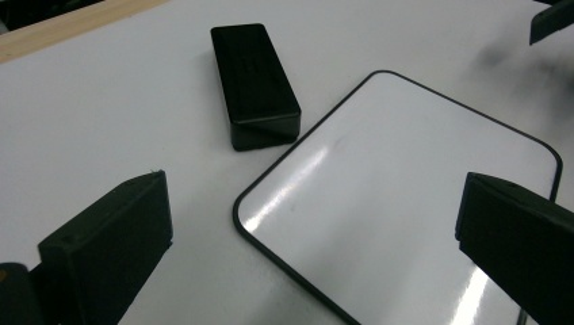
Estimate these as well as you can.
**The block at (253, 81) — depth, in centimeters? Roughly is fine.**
around 22 centimeters

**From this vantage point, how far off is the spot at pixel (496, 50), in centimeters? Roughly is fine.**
around 32 centimeters

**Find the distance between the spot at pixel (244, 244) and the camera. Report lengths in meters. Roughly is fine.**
around 0.17 meters

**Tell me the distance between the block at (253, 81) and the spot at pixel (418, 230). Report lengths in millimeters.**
around 151 millimeters

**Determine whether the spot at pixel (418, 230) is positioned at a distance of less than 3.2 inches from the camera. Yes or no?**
no

